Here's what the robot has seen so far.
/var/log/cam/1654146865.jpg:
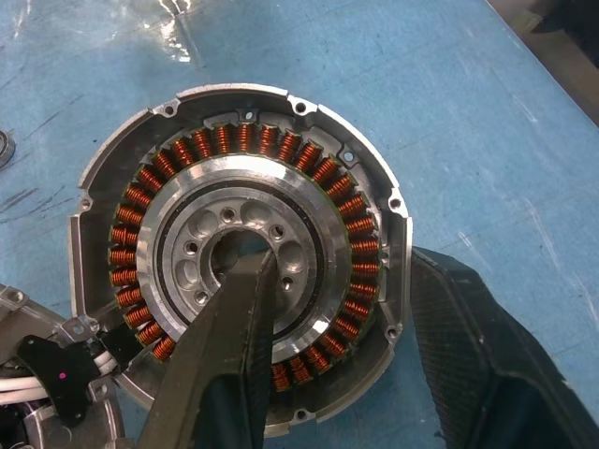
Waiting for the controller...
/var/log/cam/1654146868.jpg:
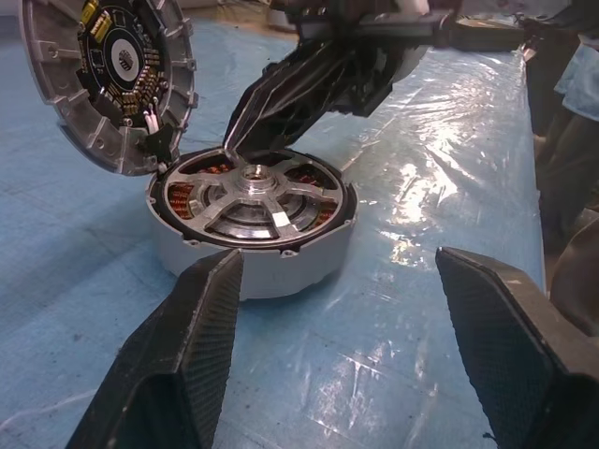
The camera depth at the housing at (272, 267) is one hundred thirty-three millimetres.
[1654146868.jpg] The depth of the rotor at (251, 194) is one hundred fifty-eight millimetres.
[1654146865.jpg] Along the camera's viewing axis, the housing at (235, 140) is one hundred seven millimetres out.
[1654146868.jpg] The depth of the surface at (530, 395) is sixty-three millimetres.
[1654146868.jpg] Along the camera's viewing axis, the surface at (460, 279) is ninety millimetres out.
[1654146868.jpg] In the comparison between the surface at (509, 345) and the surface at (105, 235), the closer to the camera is the surface at (509, 345).
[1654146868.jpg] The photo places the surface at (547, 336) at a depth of sixty-two millimetres.
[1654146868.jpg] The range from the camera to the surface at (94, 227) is one hundred eighty-four millimetres.
